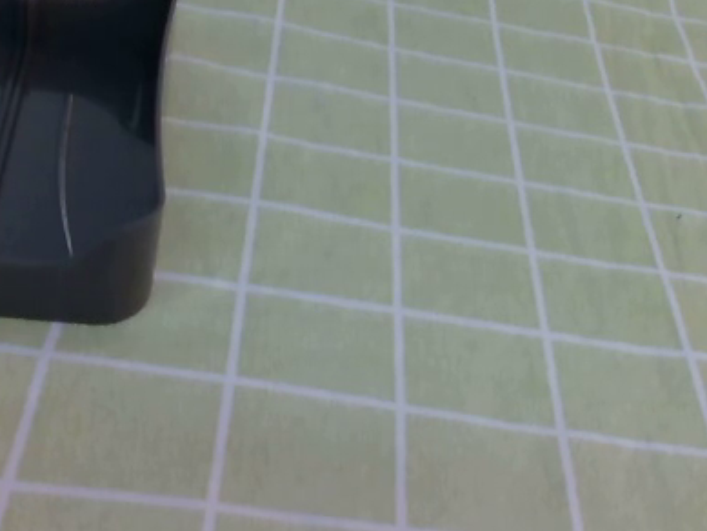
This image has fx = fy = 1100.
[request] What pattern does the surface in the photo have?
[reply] It has a grid of pale lines forming squares on a light green background.
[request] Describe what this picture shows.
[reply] A dark grey, smooth object with a rounded corner sits at the upper left over a light green surface marked with a pale grid.
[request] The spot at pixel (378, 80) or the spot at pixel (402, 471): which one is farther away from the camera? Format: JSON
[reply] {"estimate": "spot at pixel (378, 80)"}
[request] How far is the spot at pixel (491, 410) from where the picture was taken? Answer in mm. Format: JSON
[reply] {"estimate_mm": 348}
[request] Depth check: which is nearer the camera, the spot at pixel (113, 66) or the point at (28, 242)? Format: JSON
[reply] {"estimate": "point at (28, 242)"}
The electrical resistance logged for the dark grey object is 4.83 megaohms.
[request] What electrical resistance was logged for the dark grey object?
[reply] 4.83 megaohms
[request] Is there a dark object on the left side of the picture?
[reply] Yes, there is.
